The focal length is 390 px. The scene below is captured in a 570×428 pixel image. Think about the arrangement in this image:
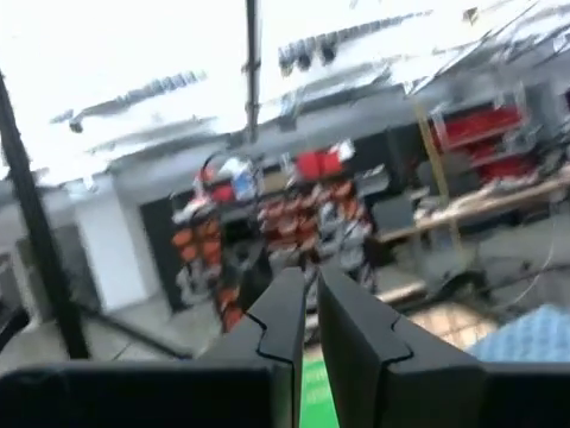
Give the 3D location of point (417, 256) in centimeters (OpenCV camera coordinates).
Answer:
(92.0, 29.4, 269.7)

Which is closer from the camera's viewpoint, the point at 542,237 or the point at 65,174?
the point at 542,237

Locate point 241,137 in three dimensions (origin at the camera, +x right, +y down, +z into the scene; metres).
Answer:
(-0.523, -0.917, 4.579)

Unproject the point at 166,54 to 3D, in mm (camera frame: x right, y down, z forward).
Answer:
(-1084, -1463, 3459)

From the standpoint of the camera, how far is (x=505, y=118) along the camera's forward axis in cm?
440.4

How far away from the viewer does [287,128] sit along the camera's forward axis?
461.7 centimetres

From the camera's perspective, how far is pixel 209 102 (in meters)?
4.308

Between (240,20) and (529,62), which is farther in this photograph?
(529,62)

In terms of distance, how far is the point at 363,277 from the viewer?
237.2cm

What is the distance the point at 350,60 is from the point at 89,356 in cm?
444.7

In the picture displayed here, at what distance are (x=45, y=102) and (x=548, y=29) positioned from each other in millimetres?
5590

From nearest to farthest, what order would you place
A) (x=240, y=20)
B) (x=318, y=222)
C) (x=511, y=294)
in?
(x=318, y=222) → (x=511, y=294) → (x=240, y=20)

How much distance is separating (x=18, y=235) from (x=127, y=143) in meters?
1.599

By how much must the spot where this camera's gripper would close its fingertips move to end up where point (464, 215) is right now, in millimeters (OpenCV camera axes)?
(1033, -8, 2137)

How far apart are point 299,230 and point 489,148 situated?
3.180 m

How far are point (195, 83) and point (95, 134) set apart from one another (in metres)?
1.286

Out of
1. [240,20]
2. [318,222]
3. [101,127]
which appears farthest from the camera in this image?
[101,127]

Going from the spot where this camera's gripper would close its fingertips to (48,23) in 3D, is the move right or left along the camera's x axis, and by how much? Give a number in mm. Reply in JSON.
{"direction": "left", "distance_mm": 1797}

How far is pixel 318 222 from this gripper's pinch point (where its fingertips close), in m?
2.243

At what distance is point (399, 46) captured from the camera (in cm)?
454.9

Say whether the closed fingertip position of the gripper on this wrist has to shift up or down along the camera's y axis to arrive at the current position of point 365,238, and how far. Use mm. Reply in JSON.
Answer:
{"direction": "down", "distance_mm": 129}

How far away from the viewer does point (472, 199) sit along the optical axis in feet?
8.367

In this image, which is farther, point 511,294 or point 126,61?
point 126,61

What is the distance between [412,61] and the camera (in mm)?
4647

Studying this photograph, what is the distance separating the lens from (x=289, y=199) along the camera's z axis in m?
2.353

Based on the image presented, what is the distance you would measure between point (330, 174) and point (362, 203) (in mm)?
286

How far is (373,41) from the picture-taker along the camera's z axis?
4476 mm
